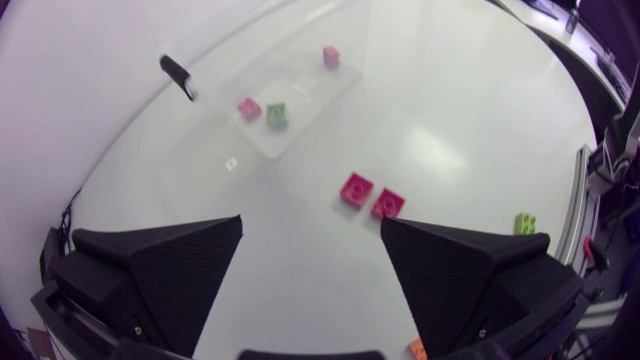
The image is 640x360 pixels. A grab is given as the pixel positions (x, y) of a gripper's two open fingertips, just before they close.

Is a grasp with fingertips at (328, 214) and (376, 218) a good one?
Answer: No

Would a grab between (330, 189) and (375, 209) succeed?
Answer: Yes

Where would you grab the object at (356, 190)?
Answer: [[339, 182], [374, 203]]

